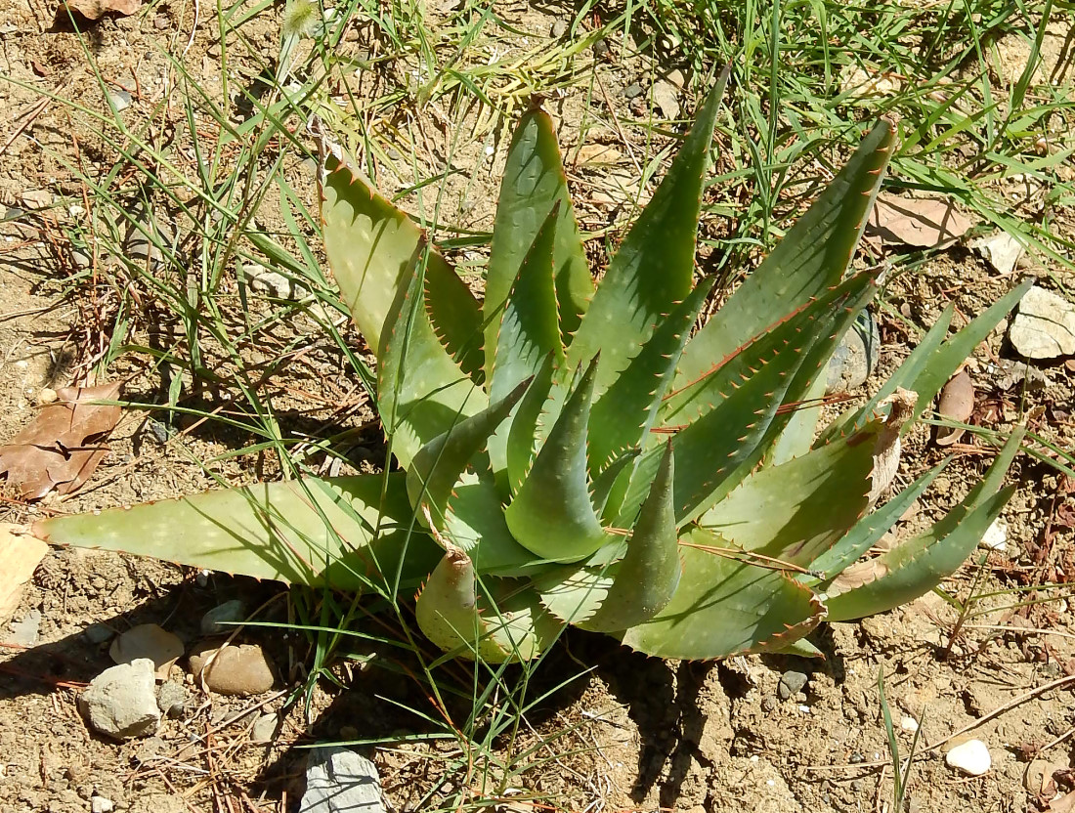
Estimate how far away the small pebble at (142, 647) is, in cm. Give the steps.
Opposite edges: (117, 636), (177, 659)
Physical size: about 4.0 cm
Size in the image = sqrt((177 - 117)^2 + (659 - 636)^2) = 64 px
Focal length: about 1870 px
Distance from the camera = focal length * physical size / size in the image = 1870 * 4.0 / 64 = 116.9 cm
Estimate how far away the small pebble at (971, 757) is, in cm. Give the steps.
Opposite edges: (945, 758), (991, 758)
Physical size: about 2.9 cm
Size in the image = 991 - 945 = 46 px
Distance from the camera = focal length * physical size / size in the image = 1870 * 2.9 / 46 = 117.9 cm
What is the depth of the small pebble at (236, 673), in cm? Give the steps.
Opposite edges: (189, 670), (274, 670)
Physical size: about 5.3 cm
Size in the image = 274 - 189 = 85 px
Distance from the camera = focal length * physical size / size in the image = 1870 * 5.3 / 85 = 116.6 cm
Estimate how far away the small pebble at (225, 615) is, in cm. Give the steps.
Opposite edges: (200, 629), (245, 609)
Physical size: about 3.1 cm
Size in the image = sqrt((245 - 200)^2 + (629 - 609)^2) = 49 px
Distance from the camera = focal length * physical size / size in the image = 1870 * 3.1 / 49 = 118.3 cm
